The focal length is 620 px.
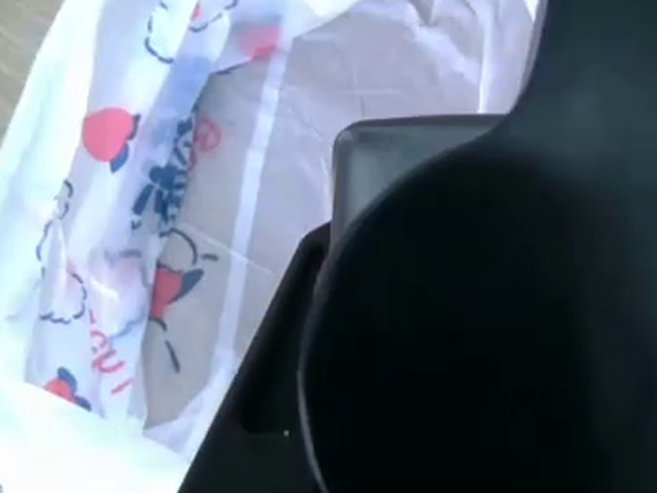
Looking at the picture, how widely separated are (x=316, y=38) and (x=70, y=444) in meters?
0.235

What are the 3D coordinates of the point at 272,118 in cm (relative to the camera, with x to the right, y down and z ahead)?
(-2.9, -6.9, 34.5)

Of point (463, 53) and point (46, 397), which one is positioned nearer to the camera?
point (46, 397)

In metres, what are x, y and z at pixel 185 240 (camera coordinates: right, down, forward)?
(-0.073, -0.003, 0.336)

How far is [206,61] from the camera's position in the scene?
1.052 ft

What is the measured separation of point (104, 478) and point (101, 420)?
2.7cm

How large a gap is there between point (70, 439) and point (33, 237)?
0.084 meters

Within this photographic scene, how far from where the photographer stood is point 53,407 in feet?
0.870

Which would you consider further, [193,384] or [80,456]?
[193,384]

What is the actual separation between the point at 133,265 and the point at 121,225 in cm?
2.3

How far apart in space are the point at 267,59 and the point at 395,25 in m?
0.073

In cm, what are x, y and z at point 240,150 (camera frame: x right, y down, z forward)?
(-4.6, -5.1, 34.3)

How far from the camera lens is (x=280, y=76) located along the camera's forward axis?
347 mm

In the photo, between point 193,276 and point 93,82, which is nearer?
point 93,82

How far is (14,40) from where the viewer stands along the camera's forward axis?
1.201 ft

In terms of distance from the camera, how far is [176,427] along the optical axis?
31.5 cm

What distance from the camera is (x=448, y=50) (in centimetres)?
33.8

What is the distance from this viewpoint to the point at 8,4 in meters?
0.371

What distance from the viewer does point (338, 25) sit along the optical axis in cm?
34.8

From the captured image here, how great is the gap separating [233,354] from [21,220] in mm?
116

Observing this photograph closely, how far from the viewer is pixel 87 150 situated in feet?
0.906
